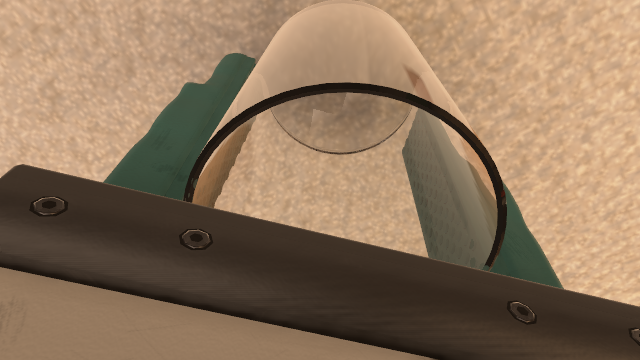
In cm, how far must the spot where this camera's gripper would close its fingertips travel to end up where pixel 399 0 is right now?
4.9

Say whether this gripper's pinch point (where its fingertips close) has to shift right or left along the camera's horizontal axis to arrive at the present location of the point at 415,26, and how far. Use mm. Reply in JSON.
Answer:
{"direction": "right", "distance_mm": 32}

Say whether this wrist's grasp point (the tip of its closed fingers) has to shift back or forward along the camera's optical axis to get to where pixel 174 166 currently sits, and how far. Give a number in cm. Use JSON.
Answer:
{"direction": "back", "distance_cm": 8.2}

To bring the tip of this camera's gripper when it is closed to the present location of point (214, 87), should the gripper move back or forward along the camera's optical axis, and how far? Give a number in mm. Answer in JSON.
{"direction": "back", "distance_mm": 43}

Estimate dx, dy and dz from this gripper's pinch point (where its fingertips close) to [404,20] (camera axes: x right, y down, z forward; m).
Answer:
(0.027, -0.036, 0.004)

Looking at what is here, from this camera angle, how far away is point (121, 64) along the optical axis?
202 mm

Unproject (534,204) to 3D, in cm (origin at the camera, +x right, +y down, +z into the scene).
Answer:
(10.3, 1.2, 22.9)

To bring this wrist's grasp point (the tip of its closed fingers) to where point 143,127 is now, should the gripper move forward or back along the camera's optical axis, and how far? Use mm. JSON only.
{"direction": "forward", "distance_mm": 34}

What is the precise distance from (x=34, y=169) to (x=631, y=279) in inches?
10.93

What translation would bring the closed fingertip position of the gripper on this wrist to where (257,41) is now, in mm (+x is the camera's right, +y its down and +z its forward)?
(-31, -29, 11)

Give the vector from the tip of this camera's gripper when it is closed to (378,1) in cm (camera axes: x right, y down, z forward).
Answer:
(1.7, -4.2, 0.1)

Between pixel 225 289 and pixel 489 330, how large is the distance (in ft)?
0.124

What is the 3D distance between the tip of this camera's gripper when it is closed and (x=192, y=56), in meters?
0.066

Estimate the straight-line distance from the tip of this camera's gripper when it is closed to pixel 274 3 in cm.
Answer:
4.8

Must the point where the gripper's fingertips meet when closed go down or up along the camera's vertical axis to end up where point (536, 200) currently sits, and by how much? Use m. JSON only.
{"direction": "down", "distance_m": 0.037}

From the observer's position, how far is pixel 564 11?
0.184m

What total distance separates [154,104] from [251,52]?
0.166 feet

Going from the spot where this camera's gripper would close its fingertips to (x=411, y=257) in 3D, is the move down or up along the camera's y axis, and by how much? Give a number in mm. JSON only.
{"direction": "down", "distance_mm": 40}

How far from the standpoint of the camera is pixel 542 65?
195 mm

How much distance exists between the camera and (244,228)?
74 mm
